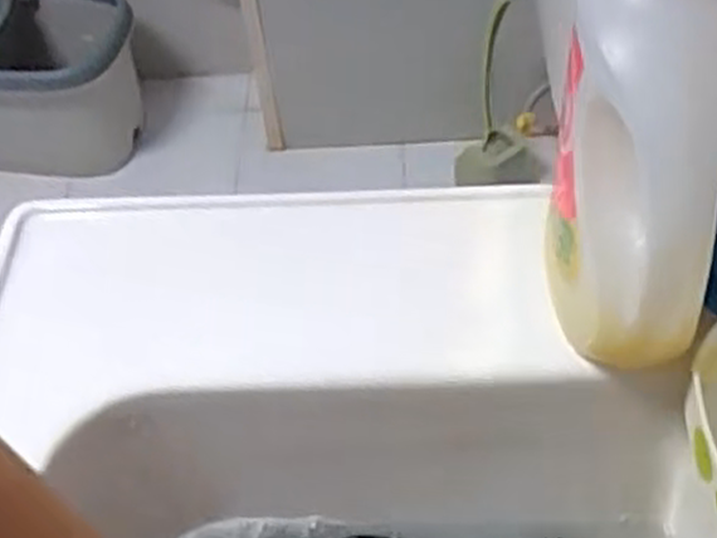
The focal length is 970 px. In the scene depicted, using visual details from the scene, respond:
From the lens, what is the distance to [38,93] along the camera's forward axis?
1.72m

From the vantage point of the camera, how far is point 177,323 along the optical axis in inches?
23.91

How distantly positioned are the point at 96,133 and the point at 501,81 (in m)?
0.76

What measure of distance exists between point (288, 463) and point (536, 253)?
7.29 inches

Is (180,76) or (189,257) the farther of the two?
(180,76)

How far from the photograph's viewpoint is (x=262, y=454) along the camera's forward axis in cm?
50.1

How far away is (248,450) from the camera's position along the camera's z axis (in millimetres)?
500

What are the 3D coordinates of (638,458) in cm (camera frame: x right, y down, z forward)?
(14.1, 9.5, 48.2)

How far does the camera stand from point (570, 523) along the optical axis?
20.53 inches

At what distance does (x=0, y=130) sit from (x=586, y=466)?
1.58 m

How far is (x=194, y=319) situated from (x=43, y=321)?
91mm

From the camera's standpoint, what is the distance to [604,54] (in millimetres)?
389

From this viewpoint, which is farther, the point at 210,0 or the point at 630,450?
the point at 210,0

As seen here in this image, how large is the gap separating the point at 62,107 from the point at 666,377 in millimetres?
1490

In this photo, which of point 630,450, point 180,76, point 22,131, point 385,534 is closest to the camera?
point 630,450

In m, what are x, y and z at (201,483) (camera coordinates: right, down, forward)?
(-0.080, 0.111, 0.509)

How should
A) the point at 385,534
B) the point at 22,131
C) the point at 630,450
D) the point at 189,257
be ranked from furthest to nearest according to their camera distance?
the point at 22,131 > the point at 189,257 > the point at 385,534 > the point at 630,450

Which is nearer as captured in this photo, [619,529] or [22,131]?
[619,529]

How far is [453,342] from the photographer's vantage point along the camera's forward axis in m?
0.60

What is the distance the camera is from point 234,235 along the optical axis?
570 millimetres

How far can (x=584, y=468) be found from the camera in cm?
49.6

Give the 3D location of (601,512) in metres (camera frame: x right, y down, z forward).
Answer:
(0.131, 0.131, 0.517)

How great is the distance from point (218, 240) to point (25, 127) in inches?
53.59
